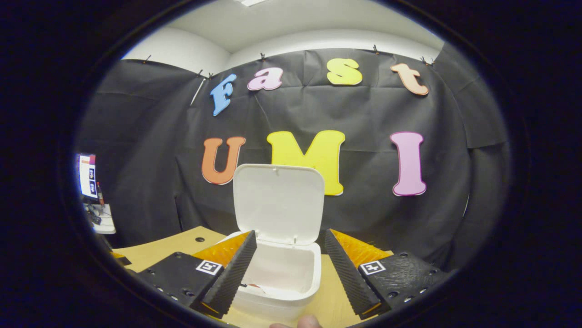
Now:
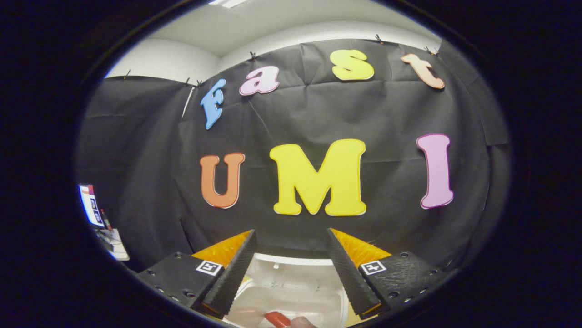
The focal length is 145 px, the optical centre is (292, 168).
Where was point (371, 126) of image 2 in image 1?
[352, 122]
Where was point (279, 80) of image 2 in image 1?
[282, 80]
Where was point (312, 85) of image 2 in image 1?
[308, 86]
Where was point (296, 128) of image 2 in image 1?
[290, 119]
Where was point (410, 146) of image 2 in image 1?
[385, 141]
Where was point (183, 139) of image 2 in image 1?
[190, 123]
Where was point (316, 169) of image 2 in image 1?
[303, 153]
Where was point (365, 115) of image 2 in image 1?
[348, 113]
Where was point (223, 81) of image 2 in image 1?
[234, 76]
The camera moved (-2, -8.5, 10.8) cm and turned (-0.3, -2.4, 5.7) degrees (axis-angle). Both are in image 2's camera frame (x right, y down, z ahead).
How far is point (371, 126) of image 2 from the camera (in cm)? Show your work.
Same point in image 1: (352, 122)
Lens distortion: too large to triangulate
Estimated depth ≈ 43.8 cm
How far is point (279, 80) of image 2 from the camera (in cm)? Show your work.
Same point in image 1: (282, 80)
Lens distortion: too large to triangulate
Estimated depth ≈ 58.6 cm
